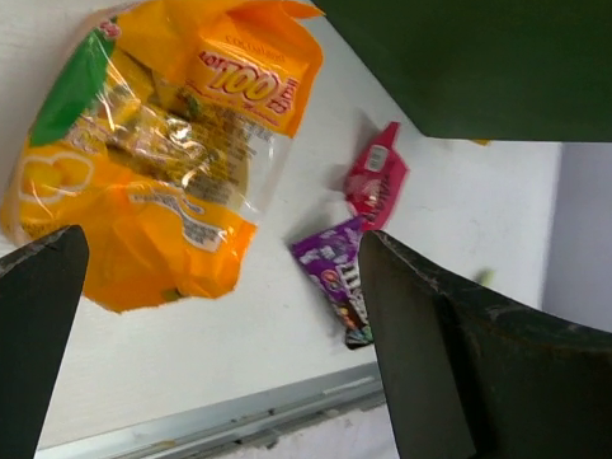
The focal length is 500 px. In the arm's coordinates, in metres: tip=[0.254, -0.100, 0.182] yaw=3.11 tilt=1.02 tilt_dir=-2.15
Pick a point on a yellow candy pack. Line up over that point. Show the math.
Yellow candy pack: pixel (164, 129)
Spot straight below the gripper: (131, 219)
Error right in the picture: about 0.032 m
Error up in the picture: about 0.036 m
Picture right, in the arm's axes = (cos(yaw), sin(yaw)) = (cos(3.11), sin(3.11)) = (-1.000, 0.032)
Picture up, in the arm's axes = (-sin(yaw), cos(yaw)) = (-0.032, -1.000)
Move = error right * picture right + error up * picture up = 0.032 * (-1.000, 0.032) + 0.036 * (-0.032, -1.000) = (-0.033, -0.035) m
Goal = tip + move = (0.254, -0.100) + (-0.033, -0.035) = (0.221, -0.135) m
Distance to move = sqrt((-0.033)^2 + (-0.035)^2) = 0.048 m
Lined up already (within 0.02 m)? 0.048 >= 0.02, so no
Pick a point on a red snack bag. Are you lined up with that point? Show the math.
Red snack bag: pixel (372, 184)
Spot straight below the gripper: (131, 219)
Error right in the picture: about 0.275 m
Error up in the picture: about -0.004 m
Picture right, in the arm's axes = (cos(yaw), sin(yaw)) = (cos(3.11), sin(3.11)) = (-1.000, 0.032)
Picture up, in the arm's axes = (-sin(yaw), cos(yaw)) = (-0.032, -1.000)
Move = error right * picture right + error up * picture up = 0.275 * (-1.000, 0.032) + (-0.004) * (-0.032, -1.000) = (-0.275, 0.013) m
Goal = tip + move = (0.254, -0.100) + (-0.275, 0.013) = (-0.021, -0.087) m
Distance to move = sqrt((-0.275)^2 + 0.013^2) = 0.275 m
Lined up (within 0.02 m)? 0.275 >= 0.02, so no
